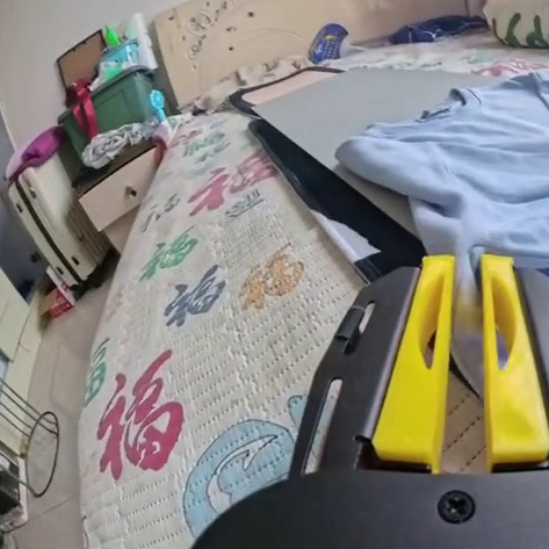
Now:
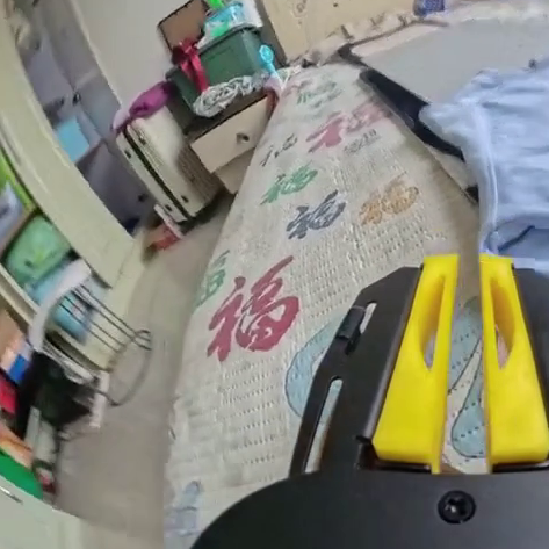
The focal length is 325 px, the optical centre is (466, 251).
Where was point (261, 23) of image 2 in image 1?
[155, 65]
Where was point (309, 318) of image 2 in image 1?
[196, 430]
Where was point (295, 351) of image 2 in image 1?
[187, 471]
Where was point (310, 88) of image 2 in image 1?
[198, 139]
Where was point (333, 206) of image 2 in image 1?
[213, 284]
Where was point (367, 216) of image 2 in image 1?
[248, 298]
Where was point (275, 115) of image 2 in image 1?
[161, 168]
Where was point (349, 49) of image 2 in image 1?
[241, 96]
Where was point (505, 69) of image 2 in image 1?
[398, 119]
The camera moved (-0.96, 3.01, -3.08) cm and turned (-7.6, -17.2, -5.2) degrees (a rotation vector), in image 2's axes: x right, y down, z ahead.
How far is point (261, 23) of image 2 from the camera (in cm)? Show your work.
In image 1: (155, 65)
Lens distortion: too large to triangulate
Depth ≈ 147.1 cm
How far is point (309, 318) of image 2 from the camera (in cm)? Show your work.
In image 1: (196, 430)
Lens distortion: too large to triangulate
Depth ≈ 27.4 cm
